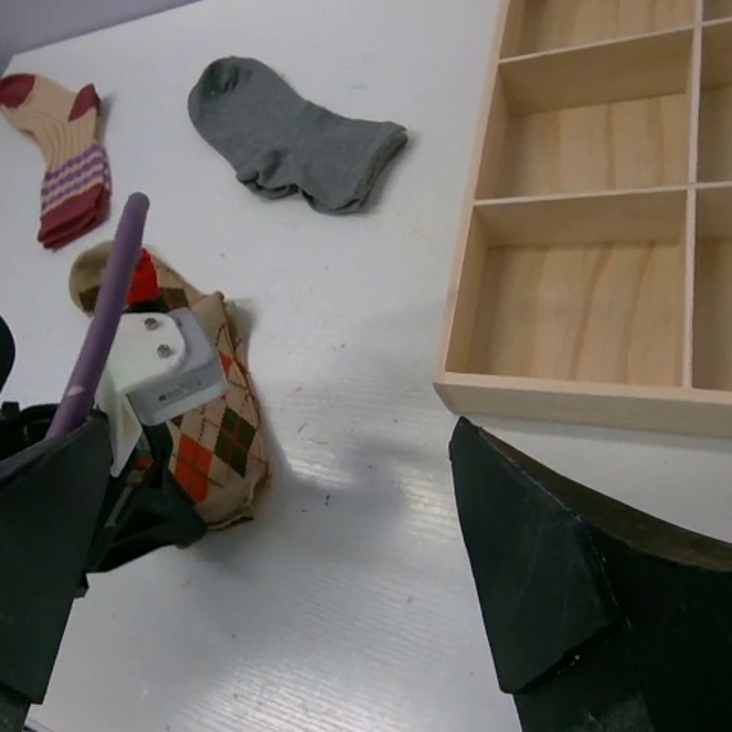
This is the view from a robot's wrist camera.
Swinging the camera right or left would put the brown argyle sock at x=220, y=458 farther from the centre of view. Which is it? Right.
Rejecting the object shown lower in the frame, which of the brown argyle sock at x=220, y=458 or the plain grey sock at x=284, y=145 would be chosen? The plain grey sock.
